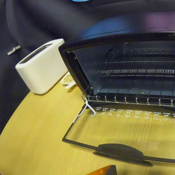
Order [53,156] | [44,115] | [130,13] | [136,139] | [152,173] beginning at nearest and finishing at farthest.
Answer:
[152,173], [136,139], [53,156], [44,115], [130,13]

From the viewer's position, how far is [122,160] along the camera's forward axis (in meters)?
0.241

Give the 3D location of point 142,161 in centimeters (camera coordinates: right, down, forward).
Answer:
(9.3, 16.0, 22.0)

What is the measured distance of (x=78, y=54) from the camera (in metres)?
0.306

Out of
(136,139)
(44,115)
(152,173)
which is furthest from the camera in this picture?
(44,115)

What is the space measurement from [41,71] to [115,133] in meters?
0.371

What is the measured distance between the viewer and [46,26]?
88.7cm

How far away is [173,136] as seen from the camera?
0.229 m

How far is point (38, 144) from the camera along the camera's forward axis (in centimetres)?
38.1

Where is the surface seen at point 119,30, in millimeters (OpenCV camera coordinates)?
(46, -118, 236)

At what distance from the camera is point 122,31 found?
221 millimetres

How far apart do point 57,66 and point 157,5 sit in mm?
568

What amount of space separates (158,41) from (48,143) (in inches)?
14.83

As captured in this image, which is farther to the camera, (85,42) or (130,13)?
(130,13)

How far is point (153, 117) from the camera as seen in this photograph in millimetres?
285

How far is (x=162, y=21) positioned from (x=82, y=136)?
334 millimetres

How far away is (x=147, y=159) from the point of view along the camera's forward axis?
0.217m

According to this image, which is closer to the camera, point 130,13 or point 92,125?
point 92,125

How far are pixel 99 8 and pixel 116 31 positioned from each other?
612 mm

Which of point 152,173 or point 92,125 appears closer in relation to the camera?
point 152,173

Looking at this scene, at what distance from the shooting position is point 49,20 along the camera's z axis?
2.779 feet

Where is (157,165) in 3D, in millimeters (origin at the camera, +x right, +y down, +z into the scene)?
(116, 162, 201)

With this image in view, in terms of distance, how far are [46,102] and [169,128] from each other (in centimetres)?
43.2
